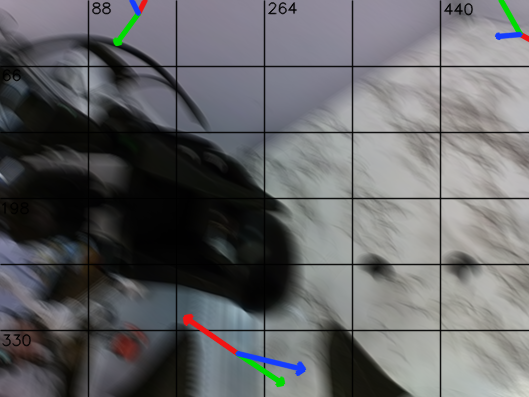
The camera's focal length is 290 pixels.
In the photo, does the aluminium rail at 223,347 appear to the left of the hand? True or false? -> true
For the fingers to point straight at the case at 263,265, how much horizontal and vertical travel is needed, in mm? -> 1 millimeter right, 25 millimeters up
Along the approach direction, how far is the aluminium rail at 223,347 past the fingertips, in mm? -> ~171 millimeters
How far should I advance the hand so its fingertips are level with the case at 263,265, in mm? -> ~14 millimeters
